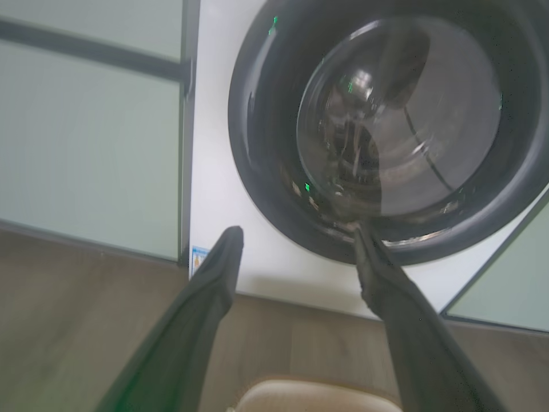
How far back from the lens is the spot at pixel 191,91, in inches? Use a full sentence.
The camera sees the spot at pixel 191,91 at a depth of 16.6 inches.

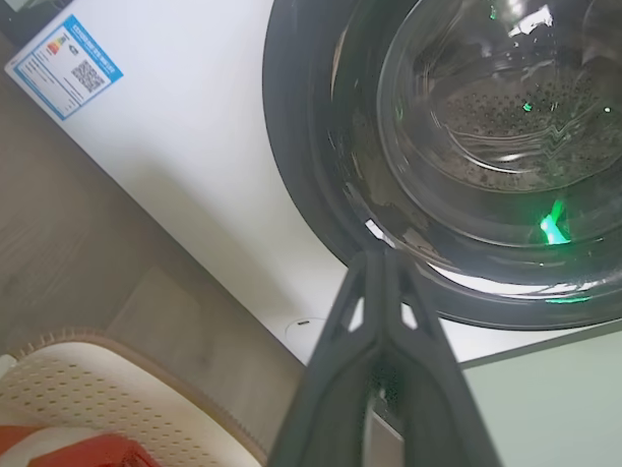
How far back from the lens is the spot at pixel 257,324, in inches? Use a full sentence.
The camera sees the spot at pixel 257,324 at a depth of 29.2 inches.

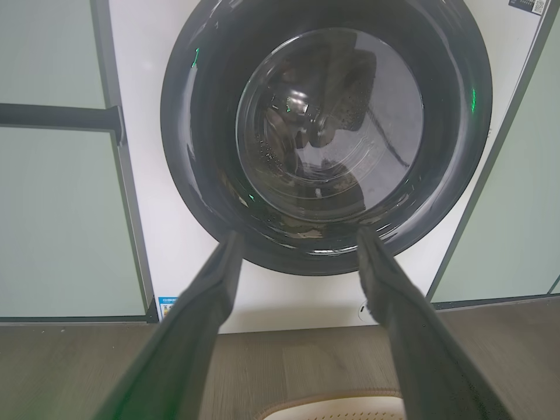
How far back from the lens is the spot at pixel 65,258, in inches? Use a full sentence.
The camera sees the spot at pixel 65,258 at a depth of 20.4 inches.

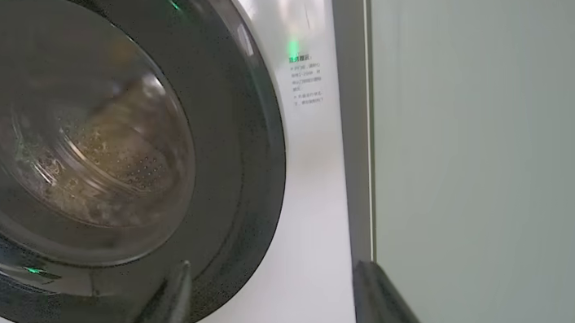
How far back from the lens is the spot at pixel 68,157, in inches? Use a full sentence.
The camera sees the spot at pixel 68,157 at a depth of 17.5 inches.

